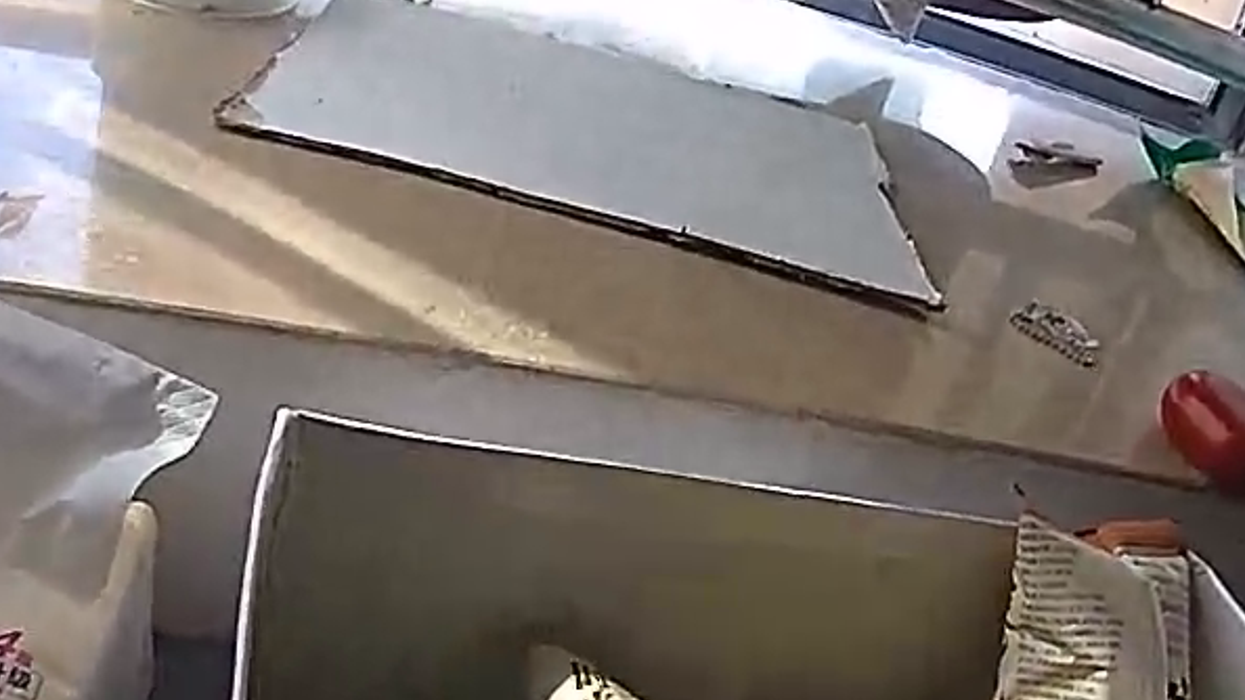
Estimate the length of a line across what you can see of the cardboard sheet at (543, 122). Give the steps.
True size ≈ 27.7 cm
Edge pixels: (279, 51), (899, 219)
Size in the image = √((899 - 279)² + (219 - 51)²) = 642 px
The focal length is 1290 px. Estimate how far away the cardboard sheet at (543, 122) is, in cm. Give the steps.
Distance = focal length × true size / size in the image = 1290 × 27.7 / 642 = 55.7 cm
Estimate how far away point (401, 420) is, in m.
0.360
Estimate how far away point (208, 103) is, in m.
0.456
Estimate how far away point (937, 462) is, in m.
0.409
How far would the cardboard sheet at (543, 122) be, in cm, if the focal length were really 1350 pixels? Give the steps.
Distance = focal length × true size / size in the image = 1350 × 27.7 / 642 = 58.2 cm
